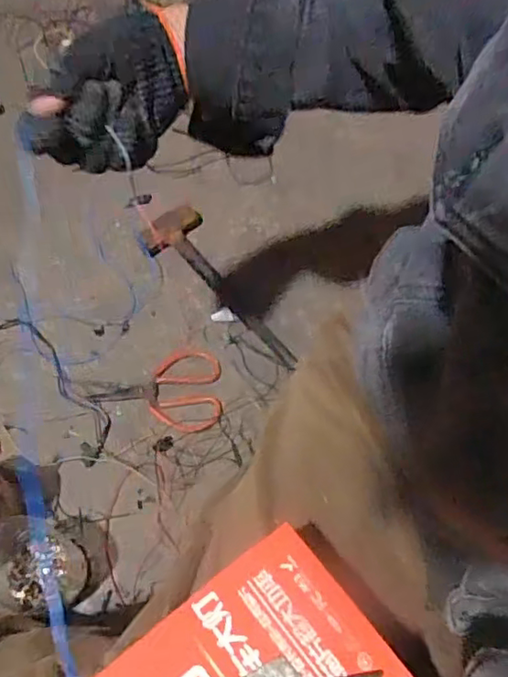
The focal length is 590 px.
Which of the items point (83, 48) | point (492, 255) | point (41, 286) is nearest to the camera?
point (492, 255)

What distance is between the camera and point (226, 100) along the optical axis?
1.432ft

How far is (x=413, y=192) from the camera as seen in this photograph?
3.138 ft

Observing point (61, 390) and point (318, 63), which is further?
point (61, 390)

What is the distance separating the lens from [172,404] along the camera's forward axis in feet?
2.708

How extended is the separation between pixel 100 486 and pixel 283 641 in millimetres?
554

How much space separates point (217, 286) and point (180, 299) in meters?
0.059

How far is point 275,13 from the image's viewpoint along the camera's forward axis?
0.410 metres

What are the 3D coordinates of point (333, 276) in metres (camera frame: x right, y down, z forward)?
(0.113, -0.083, 0.917)

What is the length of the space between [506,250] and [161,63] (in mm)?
300

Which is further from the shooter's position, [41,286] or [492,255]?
[41,286]

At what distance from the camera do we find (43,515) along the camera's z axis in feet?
2.400

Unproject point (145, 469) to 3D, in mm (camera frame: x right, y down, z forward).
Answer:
(-149, 182, 771)

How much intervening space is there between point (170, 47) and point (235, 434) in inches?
20.03

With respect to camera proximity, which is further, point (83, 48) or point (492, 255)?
point (83, 48)

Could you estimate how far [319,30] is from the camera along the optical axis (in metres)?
0.402

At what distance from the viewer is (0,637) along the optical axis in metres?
0.537

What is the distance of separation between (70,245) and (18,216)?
0.300 feet

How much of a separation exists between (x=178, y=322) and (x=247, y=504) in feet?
1.710

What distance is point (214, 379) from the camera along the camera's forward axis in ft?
2.789

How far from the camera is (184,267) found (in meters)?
0.918

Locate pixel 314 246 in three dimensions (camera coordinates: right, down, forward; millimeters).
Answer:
(86, -129, 941)

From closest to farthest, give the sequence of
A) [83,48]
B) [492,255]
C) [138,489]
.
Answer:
[492,255], [83,48], [138,489]
